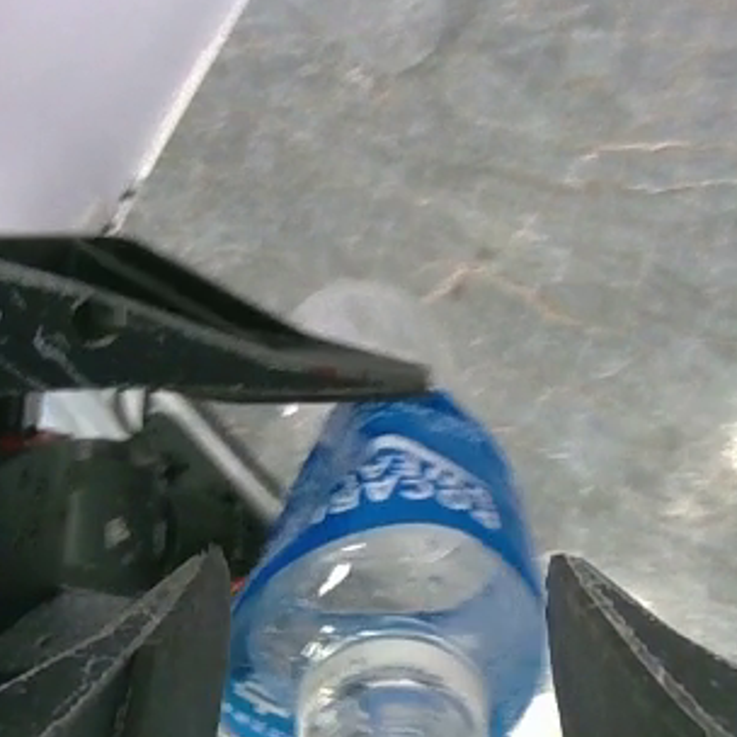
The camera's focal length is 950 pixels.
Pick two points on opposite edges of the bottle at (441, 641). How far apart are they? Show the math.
Physical size ≈ 5.8 cm
Edge pixels: (266, 554), (537, 689)
Size in the image = √((537 − 266)² + (689 − 554)²) = 303 px
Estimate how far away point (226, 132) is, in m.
0.648
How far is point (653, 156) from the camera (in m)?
0.477
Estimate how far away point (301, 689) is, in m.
0.164
